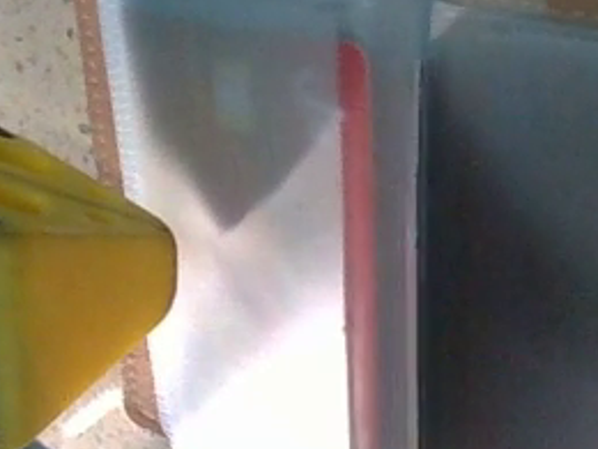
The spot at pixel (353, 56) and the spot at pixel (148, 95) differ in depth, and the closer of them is the spot at pixel (353, 56).
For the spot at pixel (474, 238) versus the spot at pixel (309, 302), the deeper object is the spot at pixel (309, 302).
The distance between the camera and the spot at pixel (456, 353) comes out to 13.0 centimeters.
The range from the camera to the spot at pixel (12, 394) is 12.8 centimeters.
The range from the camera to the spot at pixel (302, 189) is 13.8 centimeters.
